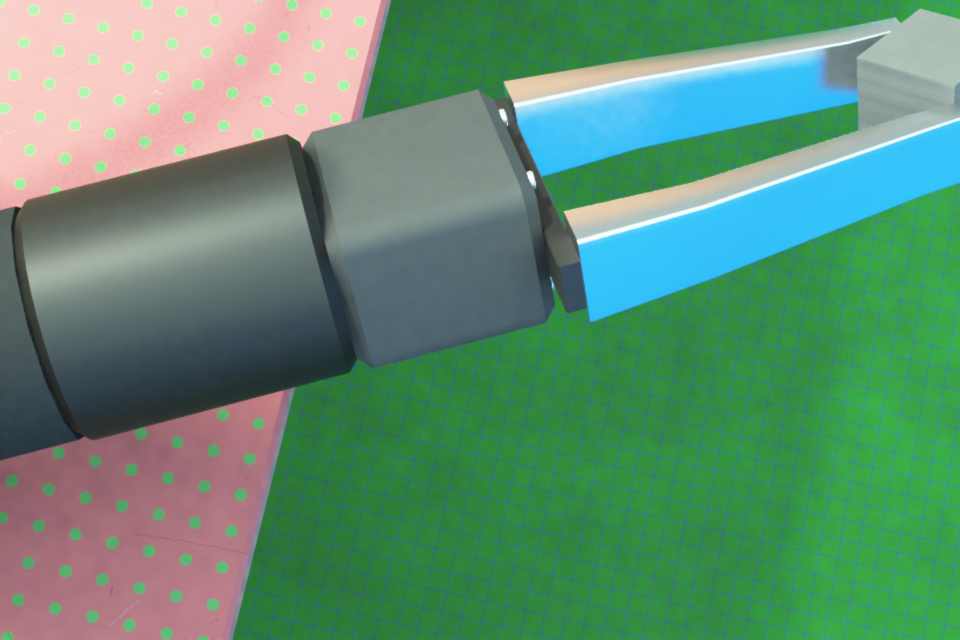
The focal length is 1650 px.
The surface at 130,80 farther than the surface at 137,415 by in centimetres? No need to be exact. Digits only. 12
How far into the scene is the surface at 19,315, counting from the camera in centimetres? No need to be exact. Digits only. 41
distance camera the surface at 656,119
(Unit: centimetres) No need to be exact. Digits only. 48
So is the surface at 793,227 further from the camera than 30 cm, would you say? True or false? true
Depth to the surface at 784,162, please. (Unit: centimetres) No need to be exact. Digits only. 43
